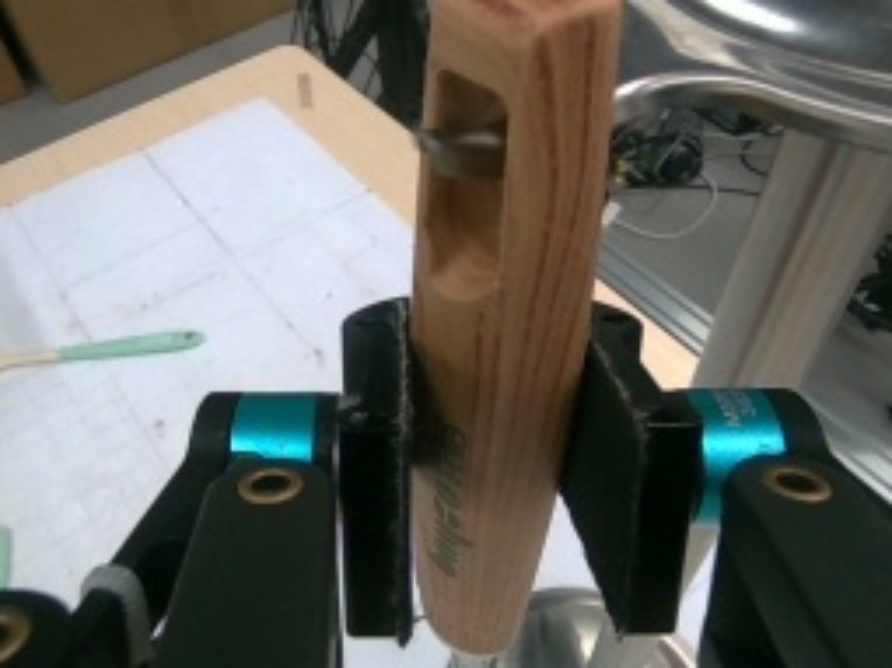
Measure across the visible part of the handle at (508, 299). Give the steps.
True span ~ 2.0 cm
Endpoints: (415, 291), (590, 306)
Apparent span = sqrt((590 - 415)**2 + (306 - 291)**2) = 176 px
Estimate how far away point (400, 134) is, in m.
0.722
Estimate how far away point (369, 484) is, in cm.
8.1
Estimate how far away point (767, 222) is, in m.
0.118
